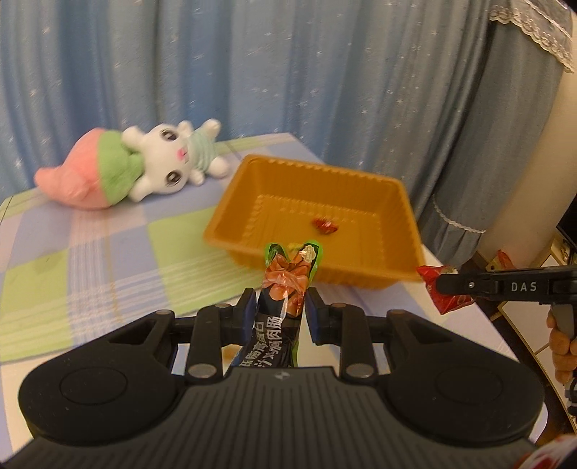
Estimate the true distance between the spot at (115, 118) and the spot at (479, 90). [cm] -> 130.3 centimetres
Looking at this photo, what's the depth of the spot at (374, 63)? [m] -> 0.673 metres
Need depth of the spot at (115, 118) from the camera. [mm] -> 474 millimetres
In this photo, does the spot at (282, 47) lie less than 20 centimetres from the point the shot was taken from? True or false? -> False
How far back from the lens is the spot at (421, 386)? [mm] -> 50 millimetres
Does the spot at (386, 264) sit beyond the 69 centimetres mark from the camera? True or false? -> False
